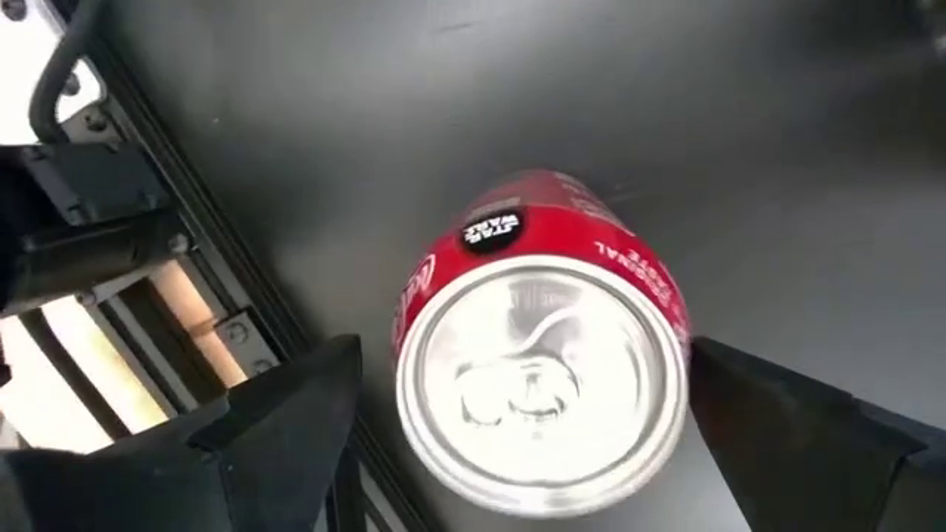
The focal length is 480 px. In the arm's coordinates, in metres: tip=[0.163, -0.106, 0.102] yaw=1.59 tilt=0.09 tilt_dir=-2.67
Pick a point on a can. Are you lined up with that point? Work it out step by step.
Can: at (540, 334)
Spot straight below the gripper: (521, 354)
Offset right in the image: about 0.002 m
Offset up in the image: about 0.014 m
Image right, in the arm's axes = (cos(yaw), sin(yaw)) = (cos(1.59), sin(1.59)) = (-0.019, 1.000)
Image up, in the arm's axes = (-sin(yaw), cos(yaw)) = (-1.000, -0.019)
Move = offset right * image right + offset up * image up = 0.002 * (-0.019, 1.000) + 0.014 * (-1.000, -0.019) = (-0.014, 0.002) m
Goal = tip + move = (0.163, -0.106) + (-0.014, 0.002) = (0.149, -0.104) m
Distance to move = sqrt((-0.014)^2 + 0.002^2) = 0.014 m
Lined up (within 0.02 m)? 0.014 < 0.02, so yes
